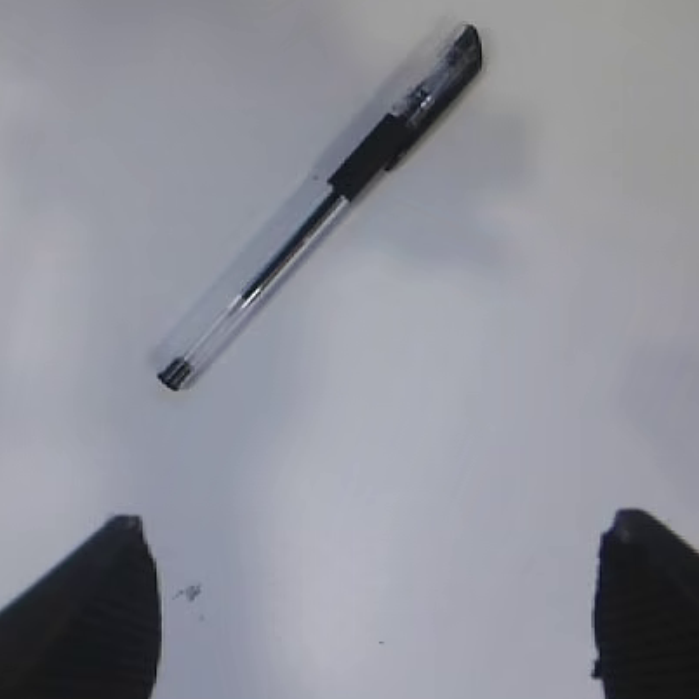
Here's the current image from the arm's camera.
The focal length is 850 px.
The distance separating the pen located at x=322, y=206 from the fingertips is 17.0 cm.
